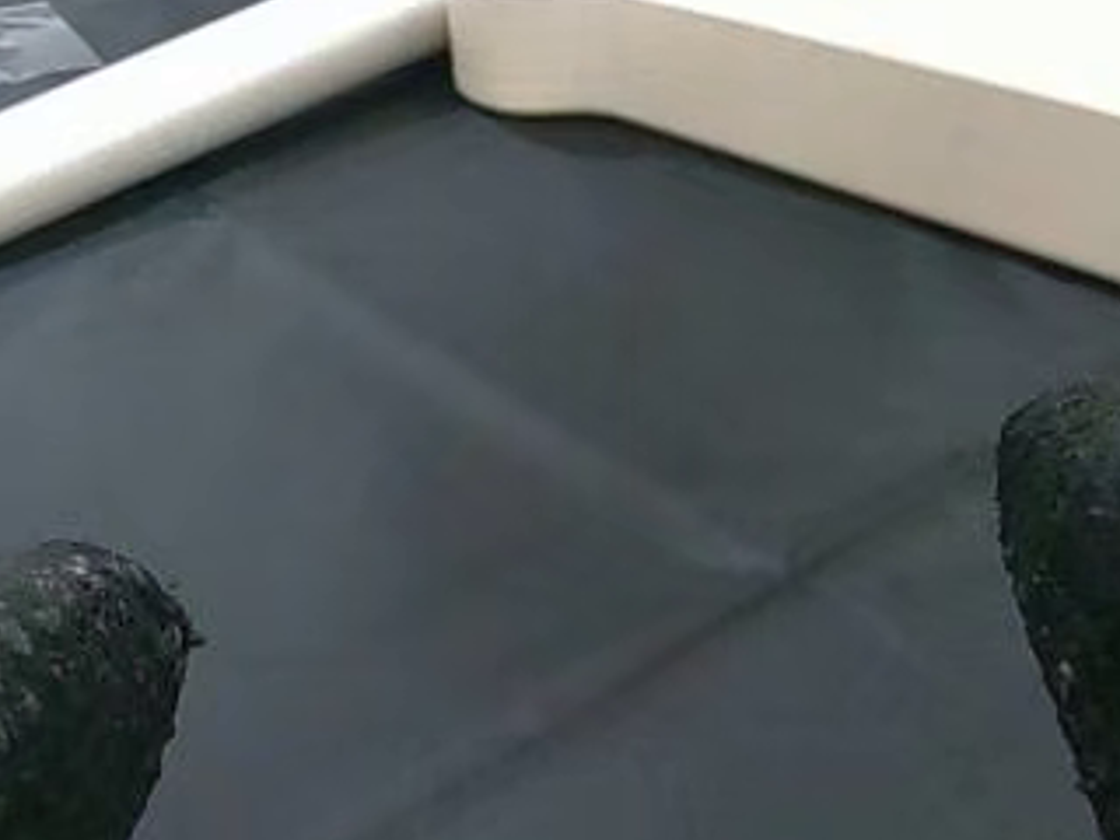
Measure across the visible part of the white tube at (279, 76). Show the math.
Actual size ≈ 3.0 cm
Edge pixels: (251, 10), (295, 113)
Apparent size = √((295 − 251)² + (113 − 10)²) = 112 px
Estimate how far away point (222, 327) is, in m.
0.29
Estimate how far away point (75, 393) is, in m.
0.28
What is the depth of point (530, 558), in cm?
22.4
